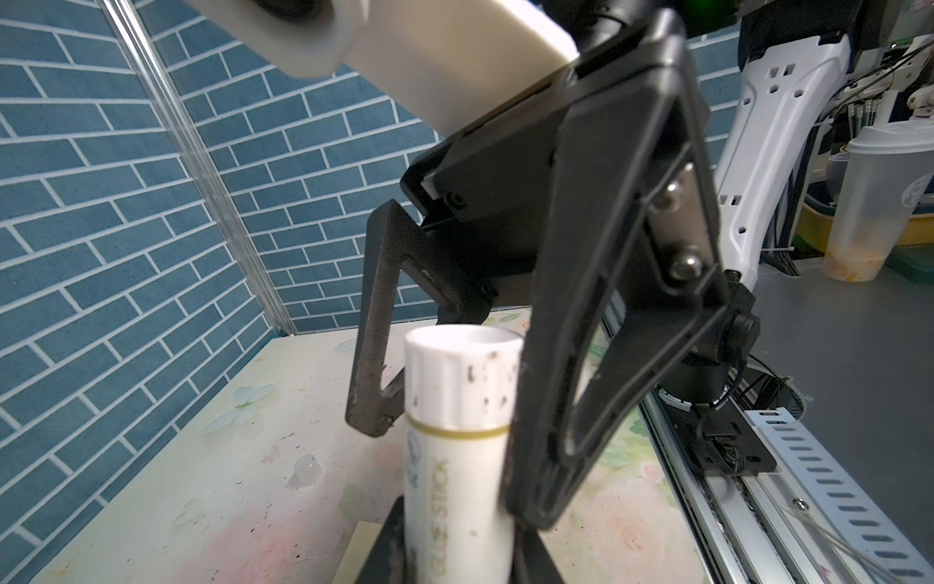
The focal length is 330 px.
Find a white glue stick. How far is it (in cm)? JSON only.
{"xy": [462, 359], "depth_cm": 6.1}
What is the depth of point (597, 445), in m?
0.075
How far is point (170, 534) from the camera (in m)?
0.395
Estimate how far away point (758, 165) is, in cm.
28.4
